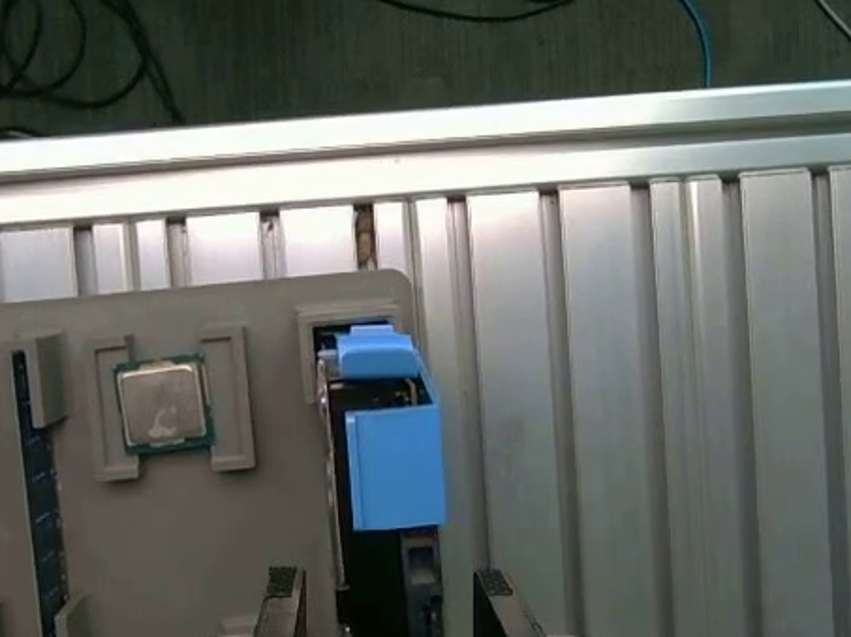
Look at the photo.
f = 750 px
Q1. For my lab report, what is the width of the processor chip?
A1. 3.4 centimetres

